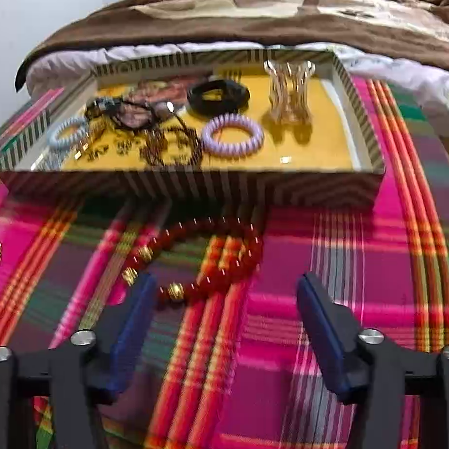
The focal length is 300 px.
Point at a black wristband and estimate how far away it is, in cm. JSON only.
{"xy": [235, 96], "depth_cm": 28.4}
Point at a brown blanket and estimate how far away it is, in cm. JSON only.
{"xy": [211, 8], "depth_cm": 83.1}
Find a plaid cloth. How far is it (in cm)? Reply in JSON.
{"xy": [227, 415], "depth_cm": 11.4}
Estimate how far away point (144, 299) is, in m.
0.099
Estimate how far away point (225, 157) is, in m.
0.236
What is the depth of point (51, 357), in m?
0.062
